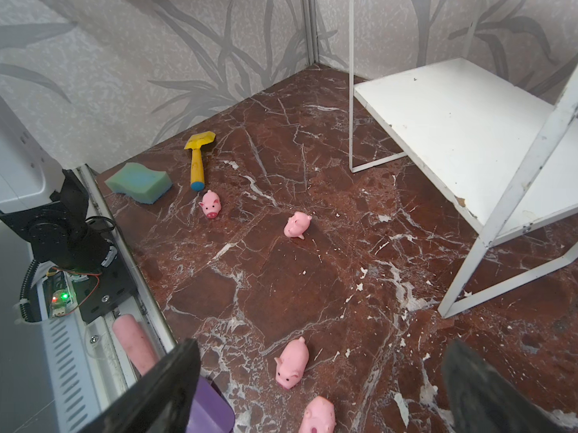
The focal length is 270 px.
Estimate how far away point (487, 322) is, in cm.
32.8
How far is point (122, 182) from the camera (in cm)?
52.3
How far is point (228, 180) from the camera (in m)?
0.55
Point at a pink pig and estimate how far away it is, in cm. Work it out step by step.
Position in the image: (294, 357)
Endpoints: (282, 352), (303, 371)
Size in pixels = √((303 − 282)² + (371 − 352)²) = 28 px
Actual size ≈ 3.1 cm
Depth = focal length × actual size ÷ size in pixels = 270 × 3.1 ÷ 28 = 29.9 cm
